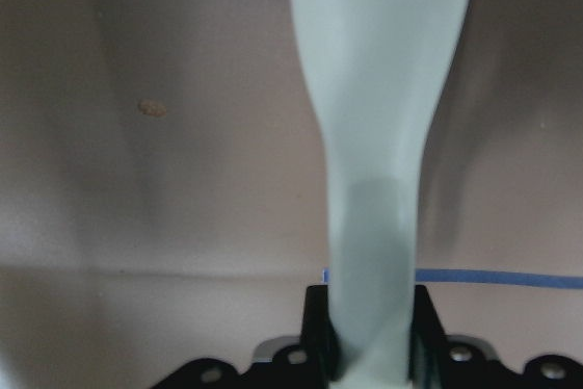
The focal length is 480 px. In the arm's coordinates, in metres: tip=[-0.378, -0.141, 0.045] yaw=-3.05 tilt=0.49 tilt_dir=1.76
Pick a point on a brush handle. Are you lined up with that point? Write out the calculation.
Brush handle: at (379, 98)
Going straight down, the gripper lands at: (356, 194)
Offset right in the image ≈ 0.001 m
Offset up in the image ≈ 0.075 m
Image right, in the arm's axes = (cos(yaw), sin(yaw)) = (cos(-3.05), sin(-3.05)) = (-0.996, -0.091)
Image up, in the arm's axes = (-sin(yaw), cos(yaw)) = (0.091, -0.996)
Move = offset right × image right + offset up × image up = 0.001 × (-0.996, -0.091) + 0.075 × (0.091, -0.996) = (0.006, -0.075) m
New position = tip + move = (-0.378, -0.141) + (0.006, -0.075) = (-0.372, -0.216) m
Length of the move = √(0.006² + (-0.075)²) = 0.075 m
Lined up (within 0.02 m)? 0.075 ≥ 0.02, so no
